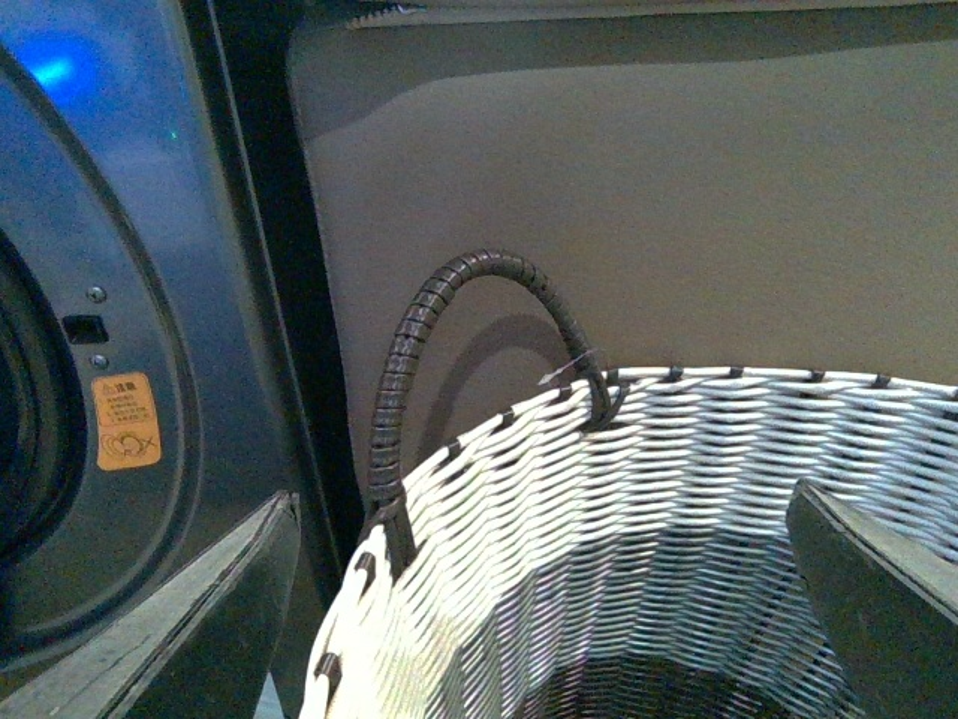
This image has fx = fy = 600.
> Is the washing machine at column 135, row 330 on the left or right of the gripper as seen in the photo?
Left.
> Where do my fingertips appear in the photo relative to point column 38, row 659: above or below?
Above.
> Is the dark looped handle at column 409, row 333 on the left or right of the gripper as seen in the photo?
Left.
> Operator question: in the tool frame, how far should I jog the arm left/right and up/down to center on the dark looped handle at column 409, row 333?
1.3 inches to the left, then 1.1 inches down.
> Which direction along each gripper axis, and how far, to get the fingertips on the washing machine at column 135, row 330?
7.0 inches to the left, then 2.4 inches down, then 7.3 inches forward.
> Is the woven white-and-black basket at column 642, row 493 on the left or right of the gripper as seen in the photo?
Right.
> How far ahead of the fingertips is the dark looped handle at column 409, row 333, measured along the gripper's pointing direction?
4.6 inches.
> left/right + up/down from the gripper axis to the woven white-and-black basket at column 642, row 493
3.4 inches to the right, then 6.6 inches down.
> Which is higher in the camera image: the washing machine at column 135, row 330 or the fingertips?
The washing machine at column 135, row 330.
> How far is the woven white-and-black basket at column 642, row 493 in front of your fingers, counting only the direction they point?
7.4 inches.
